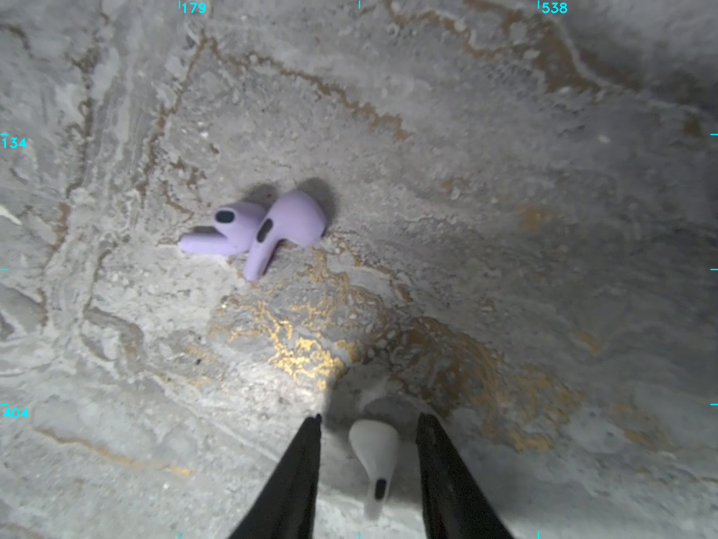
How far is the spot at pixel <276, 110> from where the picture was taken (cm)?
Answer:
10
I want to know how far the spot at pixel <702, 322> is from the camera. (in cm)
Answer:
8
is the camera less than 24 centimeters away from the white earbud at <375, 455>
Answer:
Yep
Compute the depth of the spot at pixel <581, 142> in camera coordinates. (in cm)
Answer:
8
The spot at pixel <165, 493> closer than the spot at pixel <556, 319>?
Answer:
Nope
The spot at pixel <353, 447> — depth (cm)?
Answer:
10
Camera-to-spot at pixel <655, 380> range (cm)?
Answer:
9
